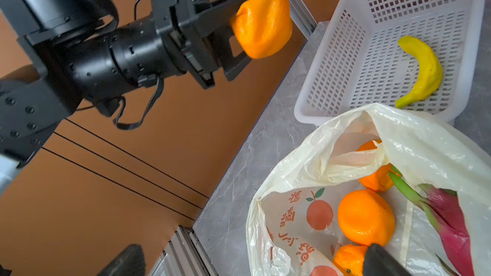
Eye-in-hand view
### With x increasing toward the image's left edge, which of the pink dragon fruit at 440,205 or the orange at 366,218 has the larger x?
the orange

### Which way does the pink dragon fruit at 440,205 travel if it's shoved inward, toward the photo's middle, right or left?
left

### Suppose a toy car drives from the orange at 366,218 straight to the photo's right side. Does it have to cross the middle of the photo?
no

